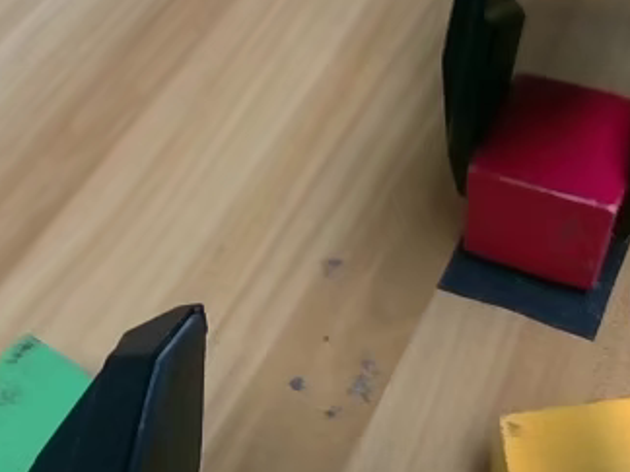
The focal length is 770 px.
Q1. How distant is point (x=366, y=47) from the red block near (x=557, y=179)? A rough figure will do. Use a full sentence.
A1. In the real scene, the red block near (x=557, y=179) and point (x=366, y=47) are separated by 129mm, point to point.

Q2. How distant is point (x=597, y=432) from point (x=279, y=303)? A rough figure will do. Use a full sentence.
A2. In the real scene, point (x=279, y=303) and point (x=597, y=432) are separated by 109mm, point to point.

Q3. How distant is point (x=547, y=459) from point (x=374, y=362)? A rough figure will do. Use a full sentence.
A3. In the real scene, point (x=374, y=362) and point (x=547, y=459) are separated by 70mm, point to point.

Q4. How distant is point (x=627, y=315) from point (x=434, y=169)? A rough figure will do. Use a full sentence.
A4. In the real scene, point (x=434, y=169) and point (x=627, y=315) are separated by 83mm, point to point.

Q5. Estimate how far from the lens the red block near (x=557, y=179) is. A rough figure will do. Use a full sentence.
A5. The camera is separated from the red block near (x=557, y=179) by 208mm.

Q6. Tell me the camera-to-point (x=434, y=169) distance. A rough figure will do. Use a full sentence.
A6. Point (x=434, y=169) appears at a camera distance of 272mm.

